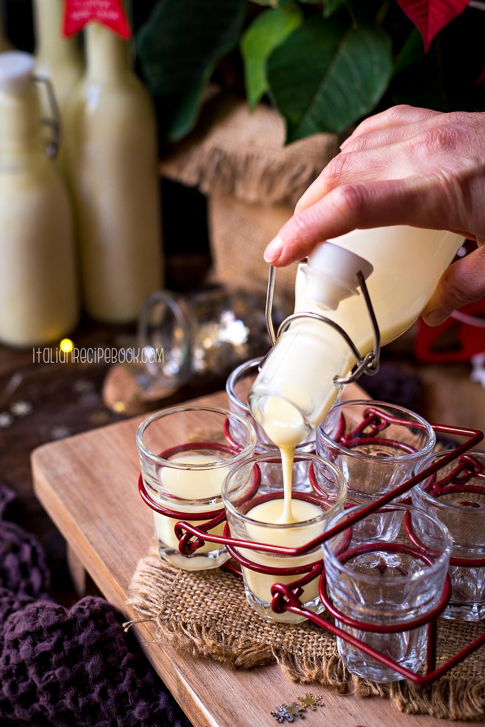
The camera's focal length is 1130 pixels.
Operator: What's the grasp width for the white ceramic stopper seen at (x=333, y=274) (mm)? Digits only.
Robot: 23
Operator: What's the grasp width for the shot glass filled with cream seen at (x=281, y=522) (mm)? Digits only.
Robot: 41
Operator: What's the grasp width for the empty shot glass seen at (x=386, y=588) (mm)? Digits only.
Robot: 47
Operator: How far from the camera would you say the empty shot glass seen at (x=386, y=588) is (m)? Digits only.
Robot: 0.420
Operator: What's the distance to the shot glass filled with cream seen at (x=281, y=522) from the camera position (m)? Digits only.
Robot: 0.465
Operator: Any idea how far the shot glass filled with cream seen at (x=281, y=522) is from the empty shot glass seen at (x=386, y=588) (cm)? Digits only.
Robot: 6.1
